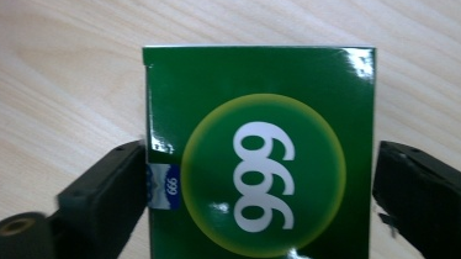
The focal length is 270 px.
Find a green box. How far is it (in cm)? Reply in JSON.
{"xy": [260, 110], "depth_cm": 8.0}
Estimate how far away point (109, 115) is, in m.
0.160
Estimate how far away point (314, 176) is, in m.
0.081
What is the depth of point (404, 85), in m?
0.162
